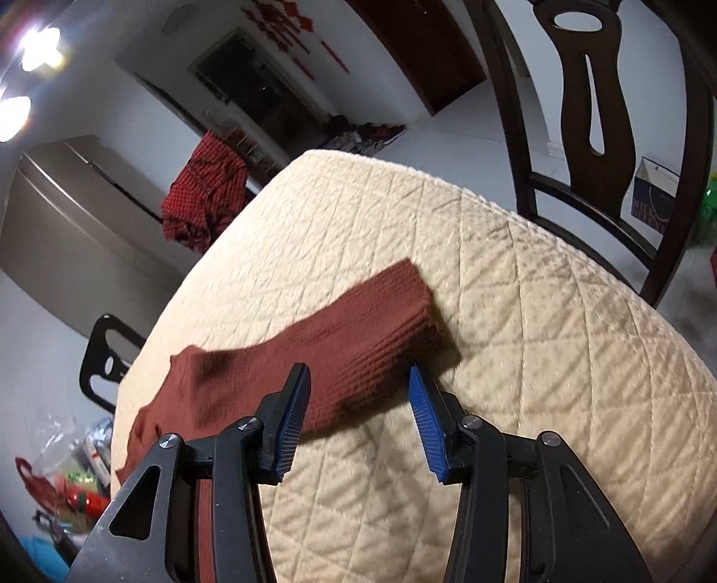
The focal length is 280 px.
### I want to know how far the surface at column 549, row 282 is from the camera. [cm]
~10.5 centimetres

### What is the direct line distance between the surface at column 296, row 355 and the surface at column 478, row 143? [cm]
~157.6 centimetres

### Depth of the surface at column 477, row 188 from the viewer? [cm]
~109.3 centimetres

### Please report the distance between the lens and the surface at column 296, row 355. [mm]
~178 millimetres

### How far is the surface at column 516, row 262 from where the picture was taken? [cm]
~12.1 centimetres

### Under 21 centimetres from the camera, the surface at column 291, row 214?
No

